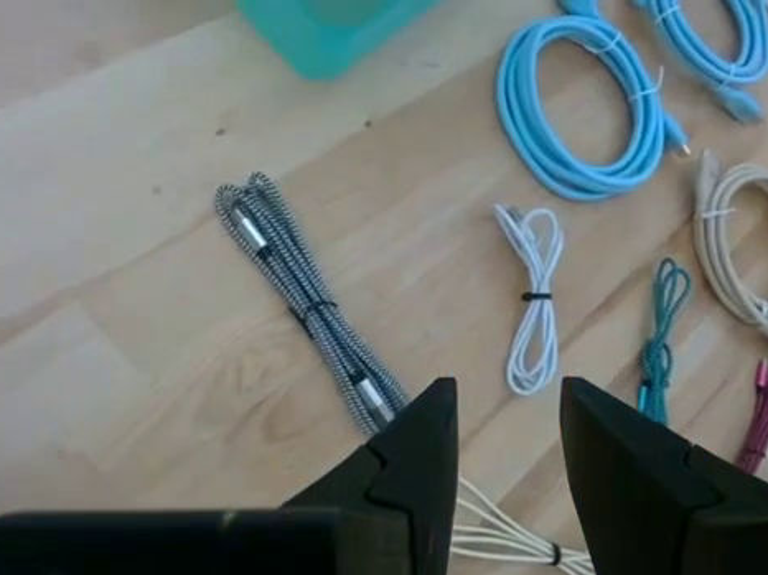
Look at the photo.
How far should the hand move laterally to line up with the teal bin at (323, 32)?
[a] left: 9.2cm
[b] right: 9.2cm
[a] left: 9.2cm
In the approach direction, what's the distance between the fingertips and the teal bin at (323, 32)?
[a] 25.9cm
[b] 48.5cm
[a] 25.9cm
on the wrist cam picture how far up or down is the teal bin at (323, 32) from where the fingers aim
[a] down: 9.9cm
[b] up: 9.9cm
[b] up: 9.9cm
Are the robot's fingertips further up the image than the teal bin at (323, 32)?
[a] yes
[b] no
[b] no
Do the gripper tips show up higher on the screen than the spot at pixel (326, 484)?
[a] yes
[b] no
[a] yes
